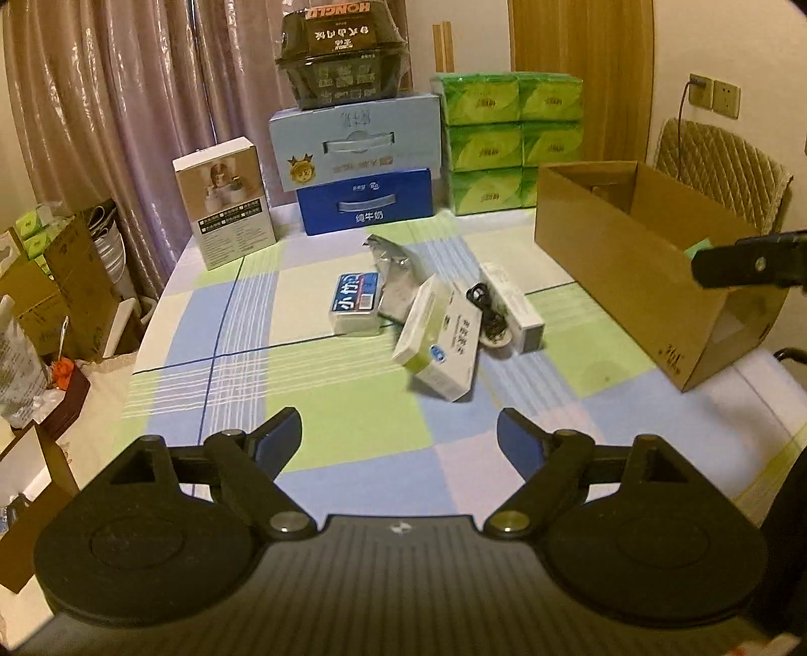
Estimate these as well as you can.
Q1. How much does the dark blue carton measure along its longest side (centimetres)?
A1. 22 cm

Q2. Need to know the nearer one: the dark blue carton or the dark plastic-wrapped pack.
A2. the dark plastic-wrapped pack

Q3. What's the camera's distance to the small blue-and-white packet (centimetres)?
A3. 41 cm

